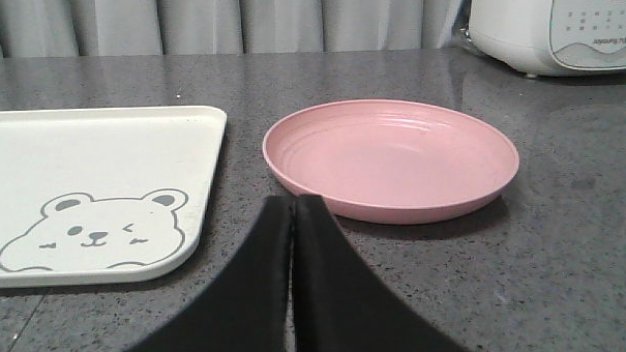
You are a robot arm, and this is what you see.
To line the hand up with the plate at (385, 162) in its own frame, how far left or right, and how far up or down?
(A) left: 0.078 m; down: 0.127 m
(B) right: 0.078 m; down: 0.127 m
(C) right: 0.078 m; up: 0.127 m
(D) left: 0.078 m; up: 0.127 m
B
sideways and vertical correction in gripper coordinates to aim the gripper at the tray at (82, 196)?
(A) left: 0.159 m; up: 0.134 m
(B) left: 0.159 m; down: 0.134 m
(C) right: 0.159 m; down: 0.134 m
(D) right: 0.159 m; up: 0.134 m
B
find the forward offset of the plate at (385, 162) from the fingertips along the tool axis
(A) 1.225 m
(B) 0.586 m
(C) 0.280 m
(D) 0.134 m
C
